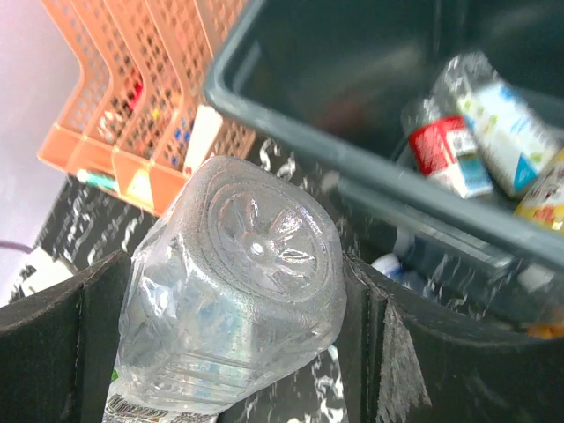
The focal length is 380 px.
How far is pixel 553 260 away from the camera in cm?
14.8

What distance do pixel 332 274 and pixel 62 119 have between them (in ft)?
2.19

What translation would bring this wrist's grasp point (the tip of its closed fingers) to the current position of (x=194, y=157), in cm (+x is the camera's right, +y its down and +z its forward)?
(-11.3, -10.0, 42.1)

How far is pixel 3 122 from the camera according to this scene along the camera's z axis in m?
0.62

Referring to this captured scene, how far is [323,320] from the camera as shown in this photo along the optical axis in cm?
12.9

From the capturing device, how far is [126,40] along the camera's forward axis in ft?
1.72

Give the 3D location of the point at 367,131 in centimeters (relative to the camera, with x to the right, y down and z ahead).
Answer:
(8.5, -8.0, 39.4)

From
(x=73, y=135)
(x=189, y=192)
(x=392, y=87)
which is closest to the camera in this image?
(x=189, y=192)

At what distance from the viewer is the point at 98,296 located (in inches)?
4.41

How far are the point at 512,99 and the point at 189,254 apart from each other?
43.8cm

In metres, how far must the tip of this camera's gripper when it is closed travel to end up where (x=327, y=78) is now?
0.19

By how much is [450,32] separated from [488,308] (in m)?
0.31

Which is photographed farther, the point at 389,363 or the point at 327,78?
the point at 327,78

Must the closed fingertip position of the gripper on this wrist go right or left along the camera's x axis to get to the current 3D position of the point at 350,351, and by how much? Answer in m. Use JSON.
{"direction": "right", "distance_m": 0.043}

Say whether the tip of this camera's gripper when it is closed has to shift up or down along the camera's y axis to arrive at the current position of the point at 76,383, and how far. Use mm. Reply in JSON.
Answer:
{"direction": "down", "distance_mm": 28}

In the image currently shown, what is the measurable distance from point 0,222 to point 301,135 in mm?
719

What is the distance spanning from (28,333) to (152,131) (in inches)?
23.83

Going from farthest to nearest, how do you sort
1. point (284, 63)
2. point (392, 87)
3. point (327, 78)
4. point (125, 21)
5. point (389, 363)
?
point (125, 21) → point (392, 87) → point (327, 78) → point (284, 63) → point (389, 363)

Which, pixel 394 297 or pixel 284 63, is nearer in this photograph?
pixel 394 297

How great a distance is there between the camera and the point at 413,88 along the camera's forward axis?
0.45m

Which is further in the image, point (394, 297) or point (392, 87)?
point (392, 87)

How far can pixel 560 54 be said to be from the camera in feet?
1.41

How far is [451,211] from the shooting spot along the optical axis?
0.532 feet

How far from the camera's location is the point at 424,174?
17.24 inches

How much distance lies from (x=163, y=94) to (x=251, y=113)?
496mm

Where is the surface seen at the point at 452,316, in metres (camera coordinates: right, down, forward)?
(0.037, 0.023, 0.086)

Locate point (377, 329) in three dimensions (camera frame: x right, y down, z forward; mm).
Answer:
(26, 32, 105)
